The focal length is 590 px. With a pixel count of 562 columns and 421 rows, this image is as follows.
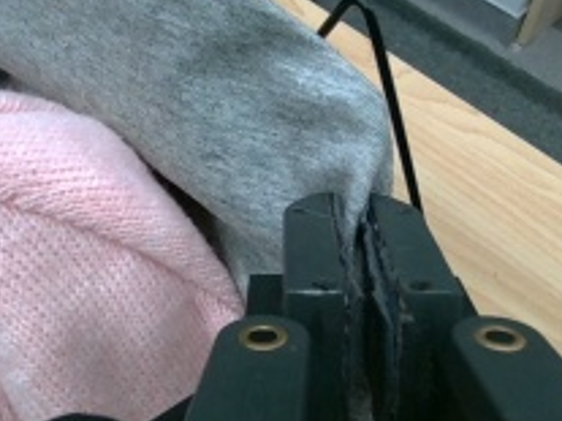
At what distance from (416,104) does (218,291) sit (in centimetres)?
32.6

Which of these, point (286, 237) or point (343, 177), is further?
point (343, 177)

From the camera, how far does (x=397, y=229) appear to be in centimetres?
9.5

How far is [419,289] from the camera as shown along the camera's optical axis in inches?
3.12

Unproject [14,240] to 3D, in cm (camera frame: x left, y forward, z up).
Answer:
(4.2, 9.5, -0.5)

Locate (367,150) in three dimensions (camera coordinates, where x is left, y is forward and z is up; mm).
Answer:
(-17, 115, 12)

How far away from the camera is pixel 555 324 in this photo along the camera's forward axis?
11.78 inches

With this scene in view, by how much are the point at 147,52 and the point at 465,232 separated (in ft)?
0.843

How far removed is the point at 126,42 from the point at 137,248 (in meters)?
0.043

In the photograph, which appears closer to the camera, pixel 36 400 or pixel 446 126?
pixel 36 400

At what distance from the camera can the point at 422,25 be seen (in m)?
1.420

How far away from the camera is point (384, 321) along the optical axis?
8.1 centimetres

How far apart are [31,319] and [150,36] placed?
0.187 feet

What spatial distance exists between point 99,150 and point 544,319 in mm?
266

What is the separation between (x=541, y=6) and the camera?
1300 mm

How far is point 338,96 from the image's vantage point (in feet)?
0.376

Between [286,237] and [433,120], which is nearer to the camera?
[286,237]

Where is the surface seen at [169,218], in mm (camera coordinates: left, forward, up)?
(20, 107, -1)

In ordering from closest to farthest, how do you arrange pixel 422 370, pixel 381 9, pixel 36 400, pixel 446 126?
pixel 422 370, pixel 36 400, pixel 446 126, pixel 381 9

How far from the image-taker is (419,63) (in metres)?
1.331

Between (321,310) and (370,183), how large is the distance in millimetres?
43

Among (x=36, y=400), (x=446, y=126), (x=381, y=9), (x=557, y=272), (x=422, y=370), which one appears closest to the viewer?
(x=422, y=370)

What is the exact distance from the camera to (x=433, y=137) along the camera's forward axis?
378 mm
